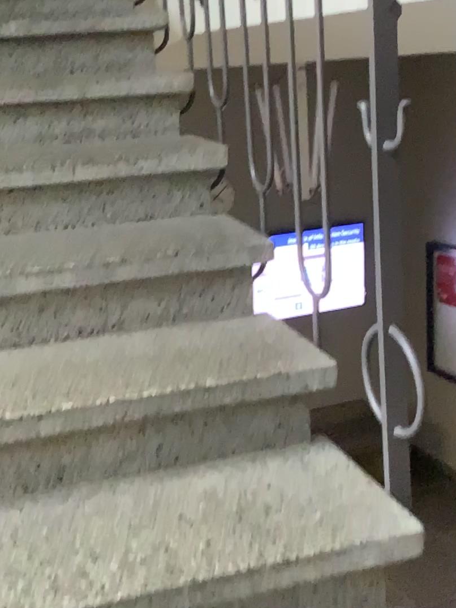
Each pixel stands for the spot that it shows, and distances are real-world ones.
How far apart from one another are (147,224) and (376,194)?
58cm

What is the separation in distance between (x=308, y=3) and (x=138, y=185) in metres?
0.81

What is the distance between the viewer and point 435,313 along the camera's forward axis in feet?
4.27

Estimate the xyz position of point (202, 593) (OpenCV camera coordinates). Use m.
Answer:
(-0.04, 0.41, 1.29)

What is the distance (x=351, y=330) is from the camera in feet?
5.22

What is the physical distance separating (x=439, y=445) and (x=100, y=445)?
21.8 inches

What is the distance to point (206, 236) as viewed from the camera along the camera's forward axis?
1.79m

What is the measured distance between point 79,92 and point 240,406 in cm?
109

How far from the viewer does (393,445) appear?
1.45 m

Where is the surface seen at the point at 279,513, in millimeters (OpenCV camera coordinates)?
(78, 320, 1406)

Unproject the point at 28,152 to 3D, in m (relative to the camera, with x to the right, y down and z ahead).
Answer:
(-0.46, -0.35, 2.04)

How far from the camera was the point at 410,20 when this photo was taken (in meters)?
1.29

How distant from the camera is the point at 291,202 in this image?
175 centimetres

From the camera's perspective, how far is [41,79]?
7.63 feet

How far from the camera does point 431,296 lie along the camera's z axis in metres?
1.32

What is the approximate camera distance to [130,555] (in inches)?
51.4
